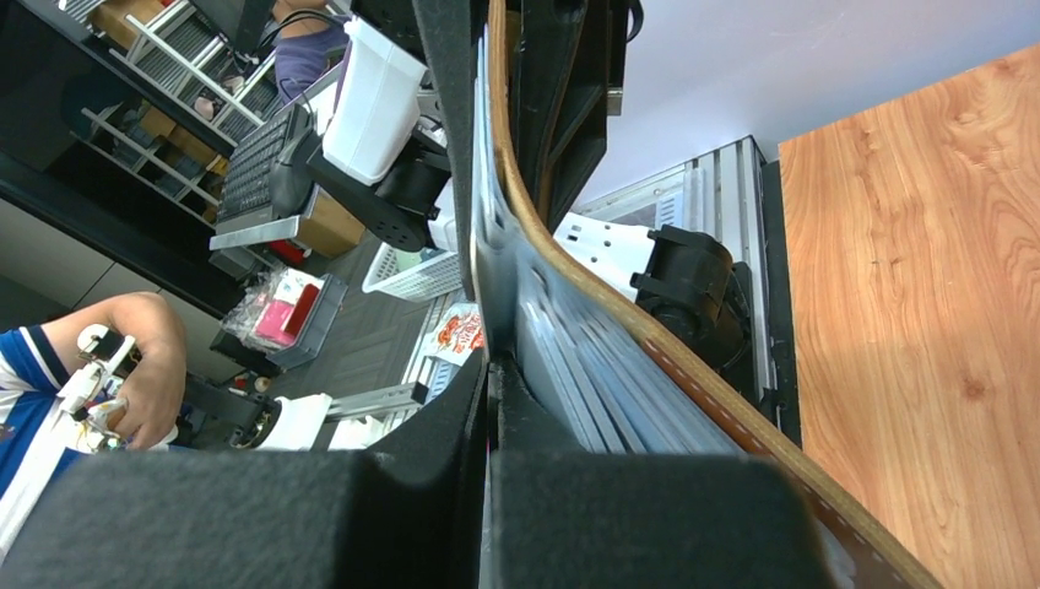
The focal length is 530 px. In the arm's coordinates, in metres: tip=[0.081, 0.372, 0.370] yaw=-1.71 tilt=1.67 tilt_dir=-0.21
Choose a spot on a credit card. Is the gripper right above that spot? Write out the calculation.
Credit card: pixel (481, 246)
Spot straight below the gripper: below the picture
Error right in the picture ≈ 0.025 m
Error up in the picture ≈ -0.003 m
Picture right, in the arm's axes = (cos(yaw), sin(yaw)) = (cos(-1.71), sin(-1.71)) = (-0.139, -0.990)
Picture up, in the arm's axes = (-sin(yaw), cos(yaw)) = (0.990, -0.139)
Move = error right × picture right + error up × picture up = 0.025 × (-0.139, -0.990) + (-0.003) × (0.990, -0.139) = (-0.006, -0.024) m
New position = tip + move = (0.081, 0.372) + (-0.006, -0.024) = (0.075, 0.348) m
Length of the move = √((-0.006)² + (-0.024)²) = 0.025 m
Lined up (within 0.02 m)? 0.025 ≥ 0.02, so no
